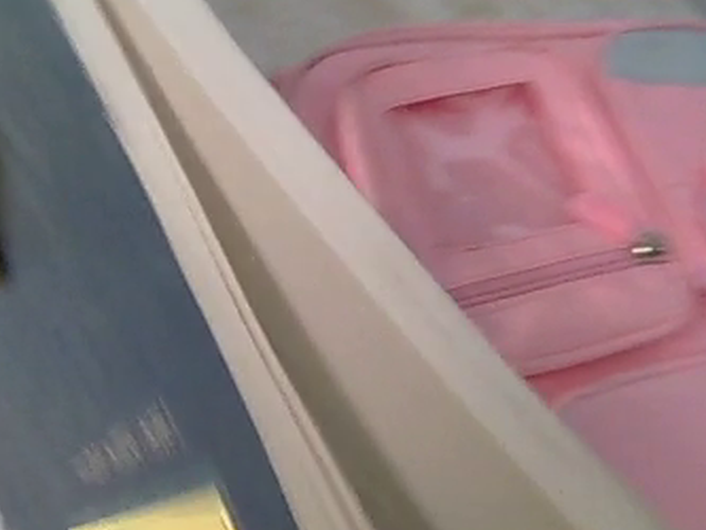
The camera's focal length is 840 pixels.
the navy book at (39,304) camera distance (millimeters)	117
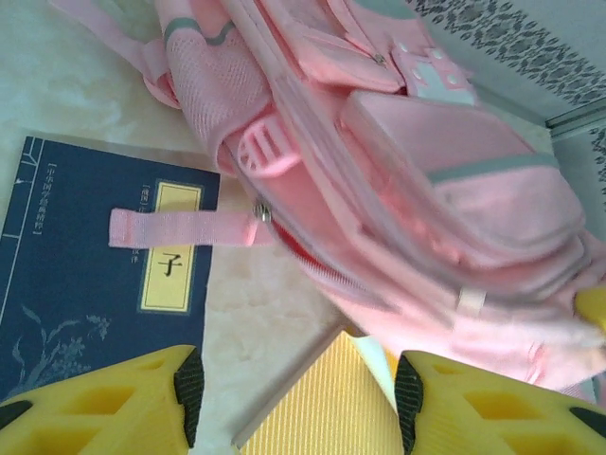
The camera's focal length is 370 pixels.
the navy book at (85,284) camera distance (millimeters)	241
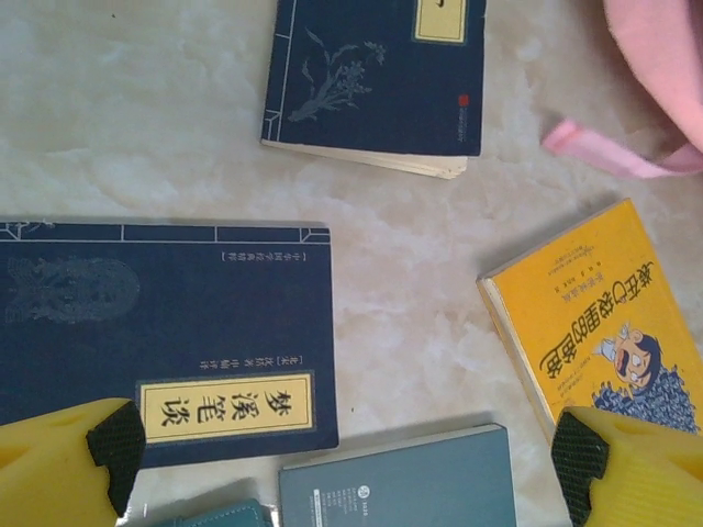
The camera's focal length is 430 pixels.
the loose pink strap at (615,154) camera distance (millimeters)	331
